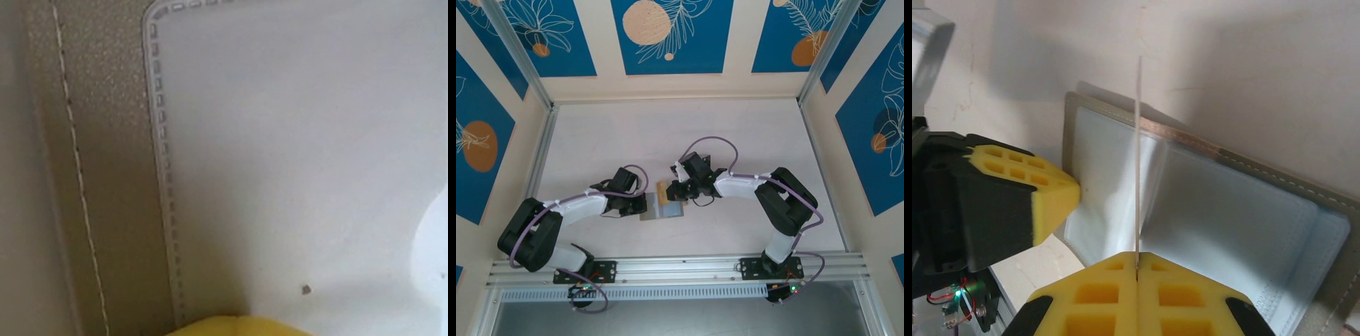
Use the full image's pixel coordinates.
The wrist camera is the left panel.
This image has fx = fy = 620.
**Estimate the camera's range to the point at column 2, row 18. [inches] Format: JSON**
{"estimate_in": 2.7}

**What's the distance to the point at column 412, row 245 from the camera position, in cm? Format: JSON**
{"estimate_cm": 10.0}

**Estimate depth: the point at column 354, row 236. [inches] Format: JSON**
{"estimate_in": 3.7}

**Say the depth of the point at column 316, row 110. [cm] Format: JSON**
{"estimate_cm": 8.4}

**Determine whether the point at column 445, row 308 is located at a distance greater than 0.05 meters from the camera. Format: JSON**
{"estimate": true}

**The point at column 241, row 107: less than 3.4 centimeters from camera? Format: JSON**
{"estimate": false}

